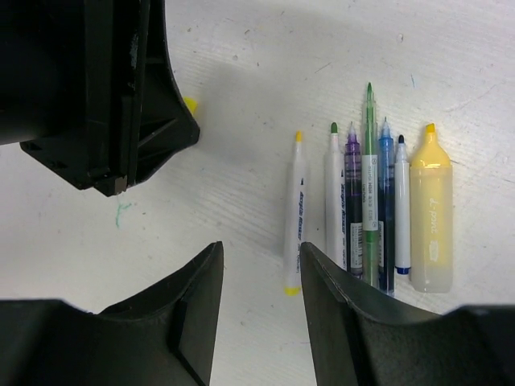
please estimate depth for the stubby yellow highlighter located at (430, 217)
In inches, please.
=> 7.6 in.
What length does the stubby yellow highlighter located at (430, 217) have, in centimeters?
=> 10.7 cm.
